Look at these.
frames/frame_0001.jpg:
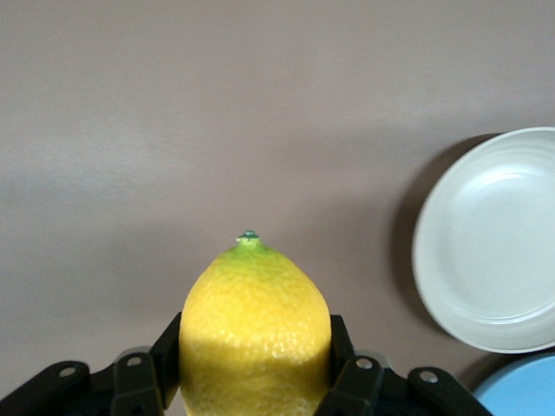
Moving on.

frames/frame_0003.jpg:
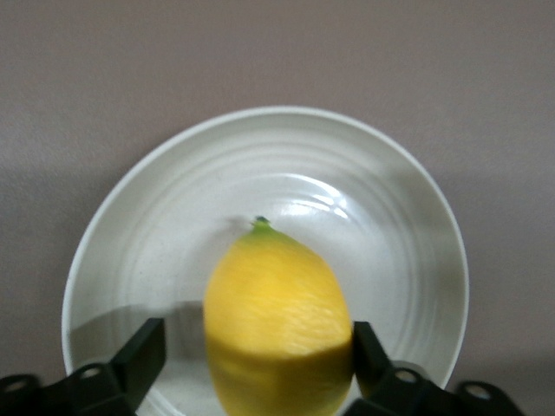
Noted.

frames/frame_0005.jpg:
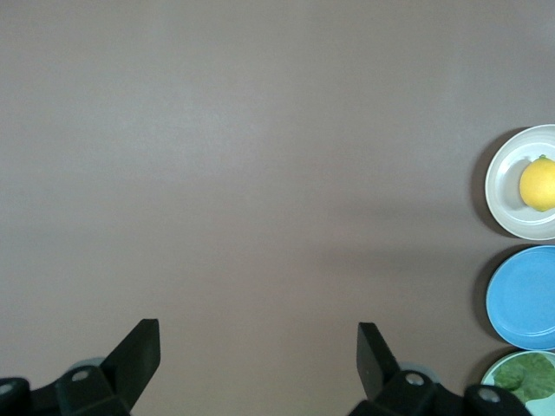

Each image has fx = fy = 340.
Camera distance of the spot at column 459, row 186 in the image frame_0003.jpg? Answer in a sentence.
The spot at column 459, row 186 in the image frame_0003.jpg appears at a camera distance of 20.2 centimetres.
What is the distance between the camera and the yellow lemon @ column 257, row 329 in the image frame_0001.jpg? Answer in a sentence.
The yellow lemon @ column 257, row 329 in the image frame_0001.jpg has a depth from the camera of 10.8 centimetres.
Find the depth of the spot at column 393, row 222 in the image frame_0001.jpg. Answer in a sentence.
From the look of it, the spot at column 393, row 222 in the image frame_0001.jpg is 29.2 centimetres from the camera.
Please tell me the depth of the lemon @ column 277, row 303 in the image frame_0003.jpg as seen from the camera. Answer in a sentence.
Seen from the camera, the lemon @ column 277, row 303 in the image frame_0003.jpg lies at a depth of 12.2 centimetres.
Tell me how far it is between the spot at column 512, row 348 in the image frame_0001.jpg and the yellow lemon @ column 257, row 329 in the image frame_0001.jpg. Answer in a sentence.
The spot at column 512, row 348 in the image frame_0001.jpg and the yellow lemon @ column 257, row 329 in the image frame_0001.jpg are 29.7 centimetres apart.
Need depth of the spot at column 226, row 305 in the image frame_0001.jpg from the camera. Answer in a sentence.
The depth of the spot at column 226, row 305 in the image frame_0001.jpg is 11.3 centimetres.
